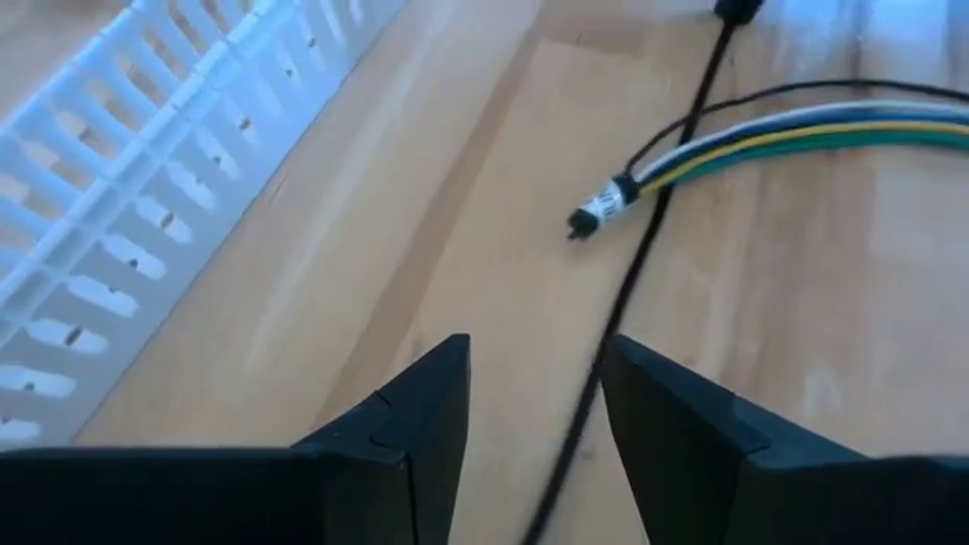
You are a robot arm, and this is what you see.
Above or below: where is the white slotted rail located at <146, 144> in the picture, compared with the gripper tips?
above
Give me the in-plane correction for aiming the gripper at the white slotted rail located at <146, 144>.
0.113 metres to the left and 0.043 metres up
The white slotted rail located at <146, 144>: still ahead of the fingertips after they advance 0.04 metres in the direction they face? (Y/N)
Y
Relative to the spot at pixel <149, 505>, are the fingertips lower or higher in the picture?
higher
